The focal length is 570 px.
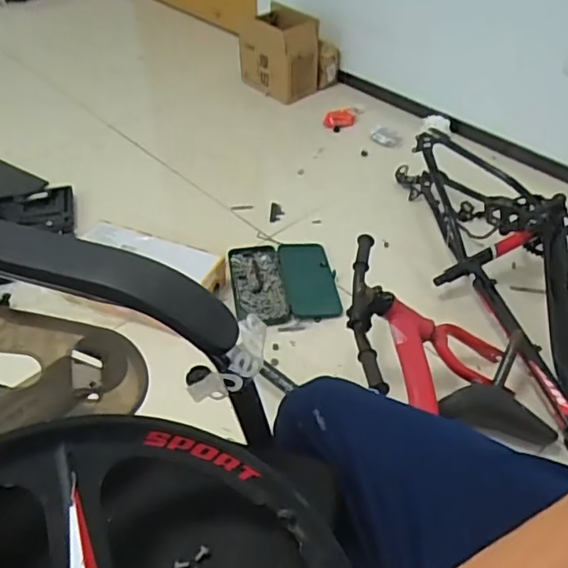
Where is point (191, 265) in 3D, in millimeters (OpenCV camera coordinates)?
(-217, -43, 1349)

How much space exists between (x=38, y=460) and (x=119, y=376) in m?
0.131

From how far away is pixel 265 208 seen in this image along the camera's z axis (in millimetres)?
1584

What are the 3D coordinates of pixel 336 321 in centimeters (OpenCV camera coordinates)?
(11.5, 8.2, 126.9)

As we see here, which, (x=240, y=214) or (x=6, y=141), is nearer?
(x=240, y=214)

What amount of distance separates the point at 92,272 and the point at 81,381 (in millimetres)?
119

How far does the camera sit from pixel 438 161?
1489 mm

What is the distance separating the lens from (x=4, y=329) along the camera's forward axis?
19.26 inches

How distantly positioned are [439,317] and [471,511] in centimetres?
91.7

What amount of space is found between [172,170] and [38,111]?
0.519 m

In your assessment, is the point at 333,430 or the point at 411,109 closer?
the point at 333,430

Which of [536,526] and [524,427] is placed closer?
[536,526]

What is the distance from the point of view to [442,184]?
1562 millimetres

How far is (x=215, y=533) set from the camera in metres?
0.495

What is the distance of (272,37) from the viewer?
1.860m

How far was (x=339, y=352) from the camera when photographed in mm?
1215

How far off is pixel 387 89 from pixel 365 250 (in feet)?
3.295

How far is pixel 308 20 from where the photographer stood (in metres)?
1.781

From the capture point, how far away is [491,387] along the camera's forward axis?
41.96 inches

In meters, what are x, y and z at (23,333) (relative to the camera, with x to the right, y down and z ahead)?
(-0.225, 0.042, 0.494)

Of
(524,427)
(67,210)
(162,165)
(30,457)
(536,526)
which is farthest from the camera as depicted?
(162,165)

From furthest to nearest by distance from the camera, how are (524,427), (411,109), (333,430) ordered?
(411,109) → (524,427) → (333,430)

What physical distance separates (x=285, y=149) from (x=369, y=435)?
1.342 meters
